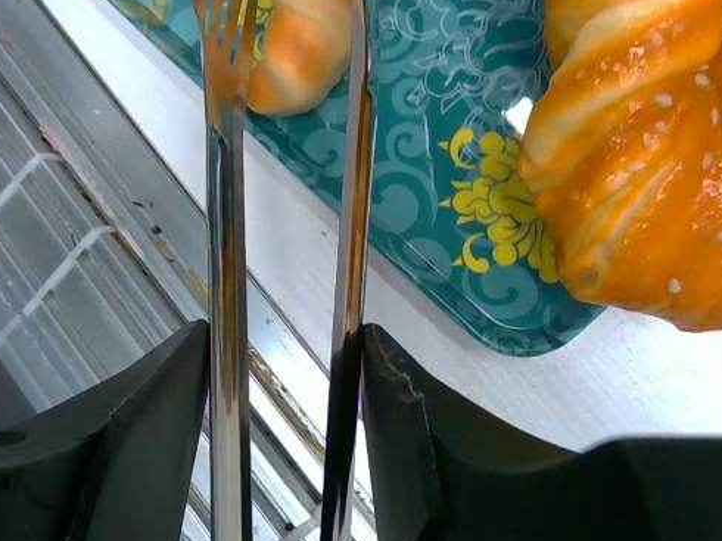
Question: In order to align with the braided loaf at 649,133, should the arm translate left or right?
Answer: right

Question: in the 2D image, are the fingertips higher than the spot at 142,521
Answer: yes

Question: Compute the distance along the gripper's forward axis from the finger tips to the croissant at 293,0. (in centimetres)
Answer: 11

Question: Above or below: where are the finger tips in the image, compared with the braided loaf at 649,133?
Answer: below

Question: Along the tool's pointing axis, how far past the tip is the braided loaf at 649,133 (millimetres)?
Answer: 46

